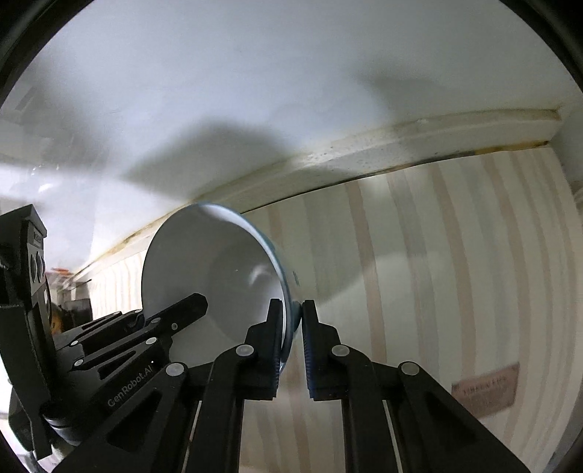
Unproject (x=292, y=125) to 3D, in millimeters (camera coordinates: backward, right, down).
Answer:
(-143, 1, -76)

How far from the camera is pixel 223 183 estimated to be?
194 millimetres

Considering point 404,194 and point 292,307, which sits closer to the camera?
point 292,307

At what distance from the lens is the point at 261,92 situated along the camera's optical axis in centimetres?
11.1

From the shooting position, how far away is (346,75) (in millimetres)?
102

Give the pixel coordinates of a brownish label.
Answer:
(483, 388)

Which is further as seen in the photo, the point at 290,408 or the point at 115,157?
the point at 290,408

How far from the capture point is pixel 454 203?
0.14 meters

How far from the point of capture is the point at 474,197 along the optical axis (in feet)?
0.43

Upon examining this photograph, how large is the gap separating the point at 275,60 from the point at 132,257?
36.2 centimetres

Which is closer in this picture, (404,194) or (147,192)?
(404,194)

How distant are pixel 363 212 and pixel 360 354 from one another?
4.80 inches

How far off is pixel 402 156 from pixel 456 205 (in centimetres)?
5.7

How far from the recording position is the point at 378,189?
0.17m

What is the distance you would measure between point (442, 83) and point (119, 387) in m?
0.26

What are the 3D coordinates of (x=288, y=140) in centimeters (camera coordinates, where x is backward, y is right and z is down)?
(-15.6, -0.2, -7.1)

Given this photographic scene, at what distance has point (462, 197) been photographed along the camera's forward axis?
137 millimetres

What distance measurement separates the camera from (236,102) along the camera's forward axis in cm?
11.5
